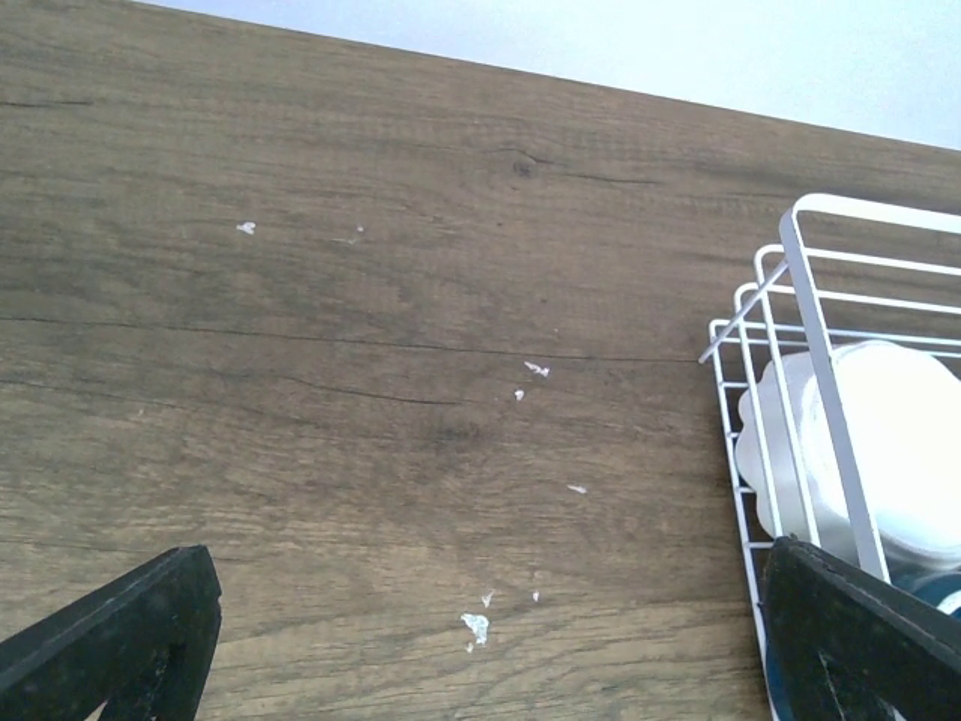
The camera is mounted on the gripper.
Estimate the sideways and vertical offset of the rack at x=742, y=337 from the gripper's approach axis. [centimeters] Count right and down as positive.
14.0, 5.0
